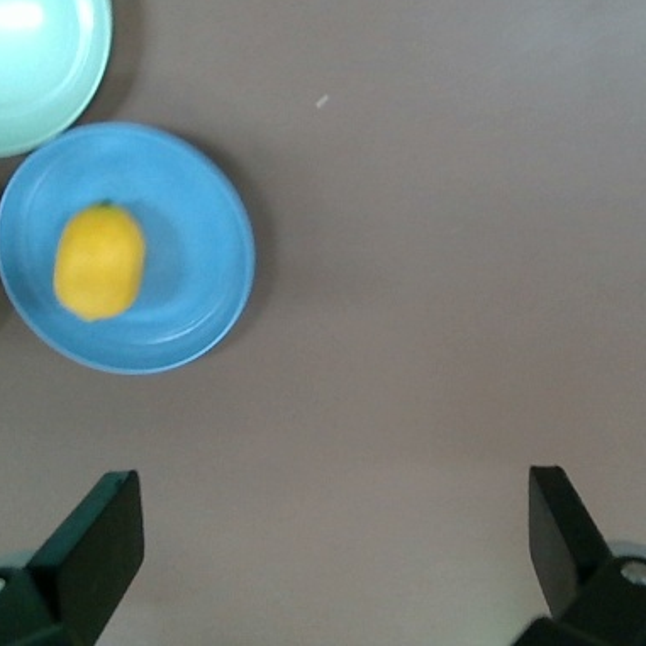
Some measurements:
| the lemon at (x=100, y=261) physical width | 0.060 m |
| true length of the lemon at (x=100, y=261) | 0.088 m |
| est. distance the blue plate at (x=197, y=195) to the lemon at (x=100, y=261) | 0.086 m |
